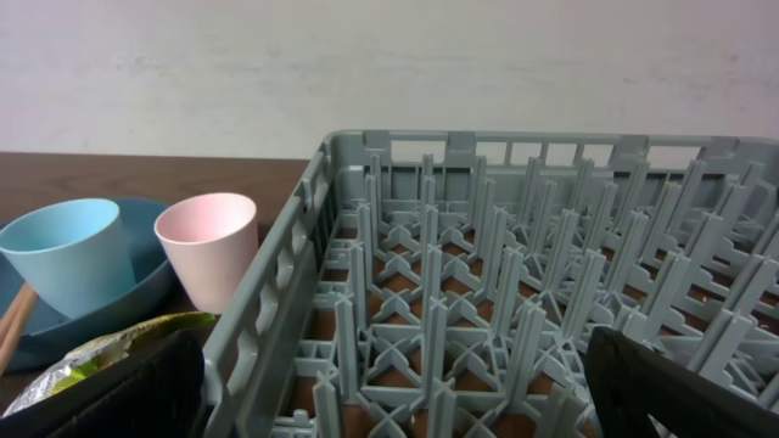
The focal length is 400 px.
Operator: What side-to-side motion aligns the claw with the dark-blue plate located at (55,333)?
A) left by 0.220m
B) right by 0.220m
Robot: A) left by 0.220m
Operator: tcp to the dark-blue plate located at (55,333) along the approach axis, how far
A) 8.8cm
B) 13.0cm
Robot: B) 13.0cm
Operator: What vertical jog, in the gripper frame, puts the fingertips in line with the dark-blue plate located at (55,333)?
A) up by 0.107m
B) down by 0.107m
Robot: B) down by 0.107m
